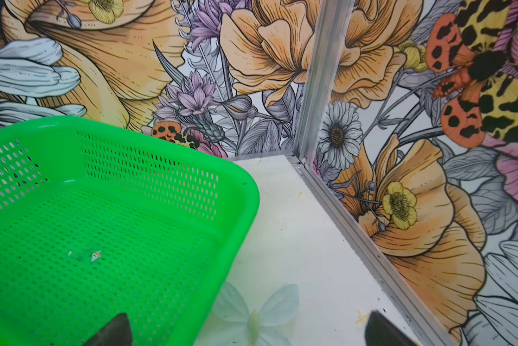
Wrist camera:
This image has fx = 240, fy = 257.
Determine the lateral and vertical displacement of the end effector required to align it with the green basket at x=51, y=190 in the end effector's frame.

31.0 centimetres left, then 8.2 centimetres down

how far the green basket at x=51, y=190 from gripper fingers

roughly 42.5 centimetres

